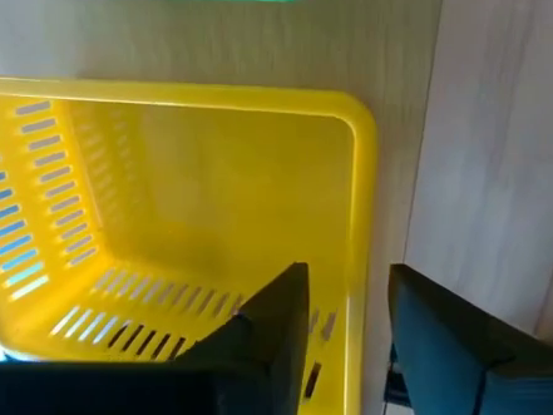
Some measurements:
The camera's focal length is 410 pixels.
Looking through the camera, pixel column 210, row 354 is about 61 mm away.
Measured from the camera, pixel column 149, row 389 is 36 mm away.
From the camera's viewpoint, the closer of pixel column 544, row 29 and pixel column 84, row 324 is pixel column 84, row 324.
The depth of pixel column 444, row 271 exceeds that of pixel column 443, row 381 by 241 mm.
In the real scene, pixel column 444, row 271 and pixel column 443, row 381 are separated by 263 mm, point to point.
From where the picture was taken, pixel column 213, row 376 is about 36 mm away.
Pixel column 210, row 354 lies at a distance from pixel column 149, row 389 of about 27 mm.
